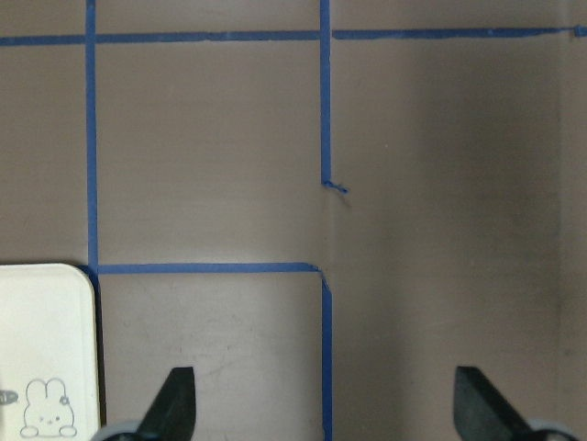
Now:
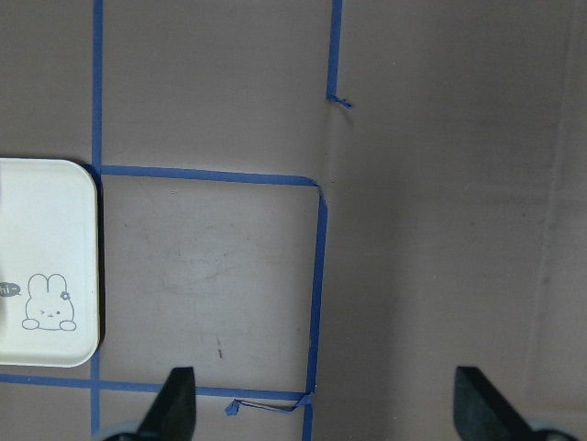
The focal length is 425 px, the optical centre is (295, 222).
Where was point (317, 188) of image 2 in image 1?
[319, 273]
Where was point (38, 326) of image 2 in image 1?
[38, 434]
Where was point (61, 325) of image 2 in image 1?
[61, 431]
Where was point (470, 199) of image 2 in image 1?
[477, 274]
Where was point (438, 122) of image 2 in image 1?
[437, 199]
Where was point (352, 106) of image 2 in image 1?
[348, 190]
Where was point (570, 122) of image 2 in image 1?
[572, 189]
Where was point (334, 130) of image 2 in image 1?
[331, 213]
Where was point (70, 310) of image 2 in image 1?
[69, 415]
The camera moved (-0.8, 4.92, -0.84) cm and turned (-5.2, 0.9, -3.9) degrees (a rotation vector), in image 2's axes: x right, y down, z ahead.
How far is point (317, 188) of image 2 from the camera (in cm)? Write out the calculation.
Same point in image 1: (319, 273)
Lens distortion: small
Corrected for the turn = (319, 273) rotated by (5.2, -0.9, 3.9) degrees = (310, 235)
Shift in y = 235 - 188 = 47 px
Pixels from centre = 235 - 222 = 13 px
Depth = (focal length * move down - pixels from centre * move ahead) / shift = (425 * 4.92 - 13 * (-0.84)) / 47 = (2091 - (-10.92)) / 47 = 2101.92 / 47 = 44.7 cm
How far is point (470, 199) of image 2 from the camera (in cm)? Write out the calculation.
Same point in image 1: (477, 274)
Lens distortion: small
Corrected for the turn = (477, 274) rotated by (5.2, -0.9, 3.9) degrees = (465, 247)
Shift in y = 247 - 199 = 48 px
Pixels from centre = 247 - 222 = 25 px
Depth = (focal length * move down - pixels from centre * move ahead) / shift = (425 * 4.92 - 25 * (-0.84)) / 48 = (2091 - (-21)) / 48 = 2112 / 48 = 44.0 cm
